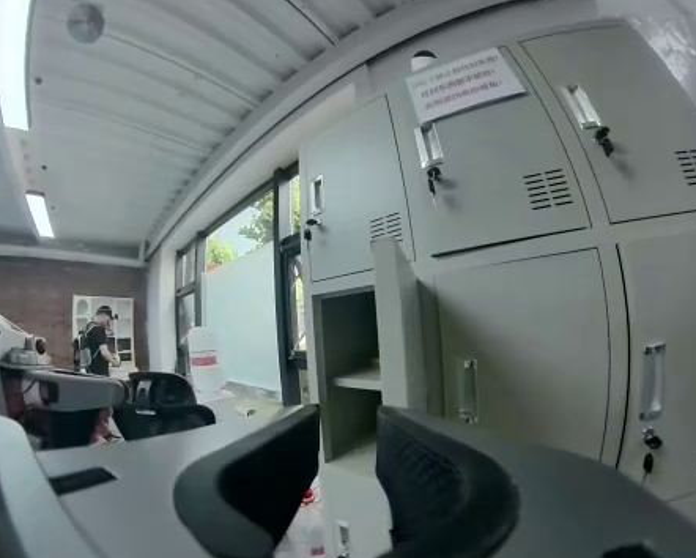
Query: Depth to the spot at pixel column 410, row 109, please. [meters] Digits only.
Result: 0.447
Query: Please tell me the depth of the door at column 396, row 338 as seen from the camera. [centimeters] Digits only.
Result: 17.6
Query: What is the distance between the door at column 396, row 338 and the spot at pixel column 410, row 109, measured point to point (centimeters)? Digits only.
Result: 50.1
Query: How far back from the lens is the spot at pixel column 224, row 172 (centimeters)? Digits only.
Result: 194.7
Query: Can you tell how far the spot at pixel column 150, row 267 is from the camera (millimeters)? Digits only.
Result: 3446
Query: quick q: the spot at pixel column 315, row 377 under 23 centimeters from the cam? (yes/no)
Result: no
